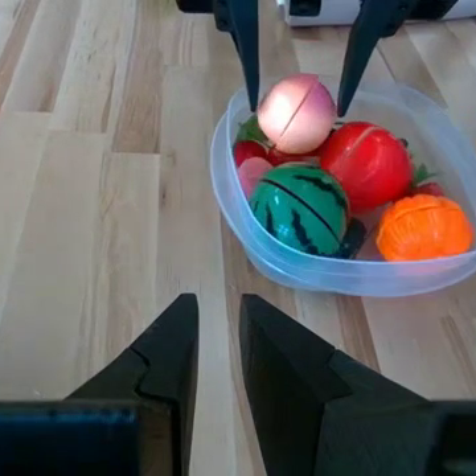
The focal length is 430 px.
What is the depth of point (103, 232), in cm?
29.0
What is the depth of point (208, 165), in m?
0.330
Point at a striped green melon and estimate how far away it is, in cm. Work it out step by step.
Location: (299, 204)
Opposite edges: (284, 243), (322, 169)
Span in the image = sqrt((322 - 284)^2 + (243 - 169)^2) = 83 px
True span ≈ 4.9 cm
Depth = focal length * true span / span in the image = 430 * 4.9 / 83 = 25.4 cm
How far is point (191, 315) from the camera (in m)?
0.092
